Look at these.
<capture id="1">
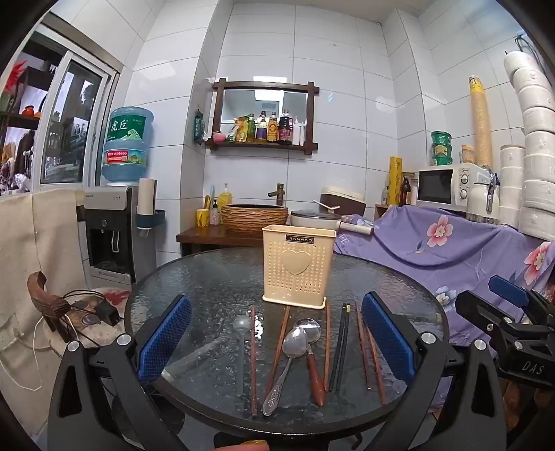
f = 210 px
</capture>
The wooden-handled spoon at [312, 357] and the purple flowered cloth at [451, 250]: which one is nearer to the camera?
the wooden-handled spoon
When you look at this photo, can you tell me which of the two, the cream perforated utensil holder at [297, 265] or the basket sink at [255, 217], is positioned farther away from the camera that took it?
the basket sink
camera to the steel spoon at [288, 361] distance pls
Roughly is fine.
26 centimeters
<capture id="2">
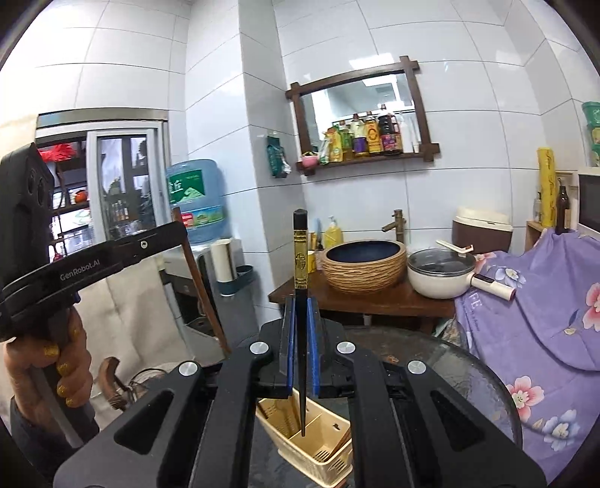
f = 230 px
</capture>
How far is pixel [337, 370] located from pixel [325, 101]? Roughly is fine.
137 centimeters
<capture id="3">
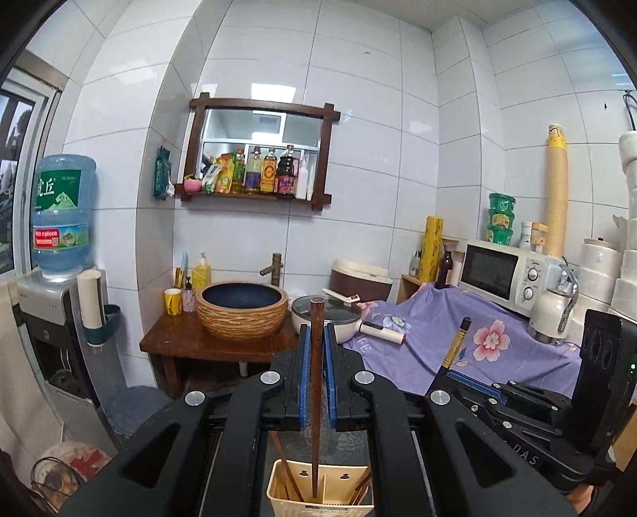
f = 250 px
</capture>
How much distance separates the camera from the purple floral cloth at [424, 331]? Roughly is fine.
95 centimeters
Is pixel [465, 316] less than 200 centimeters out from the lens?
yep
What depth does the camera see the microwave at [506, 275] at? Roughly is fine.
79 centimeters
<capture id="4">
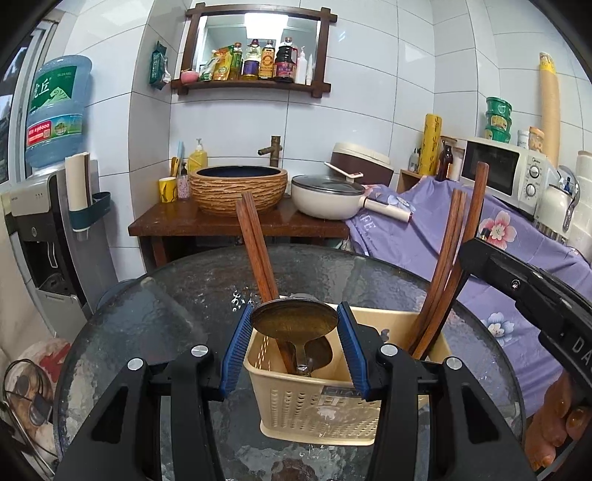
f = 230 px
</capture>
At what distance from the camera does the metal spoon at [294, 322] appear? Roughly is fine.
12 centimeters
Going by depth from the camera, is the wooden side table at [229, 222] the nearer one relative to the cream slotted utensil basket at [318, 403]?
nope
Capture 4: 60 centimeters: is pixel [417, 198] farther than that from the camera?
yep
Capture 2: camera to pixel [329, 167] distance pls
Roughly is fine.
116 centimeters
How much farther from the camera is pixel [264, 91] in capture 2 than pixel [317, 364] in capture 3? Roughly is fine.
91 centimeters
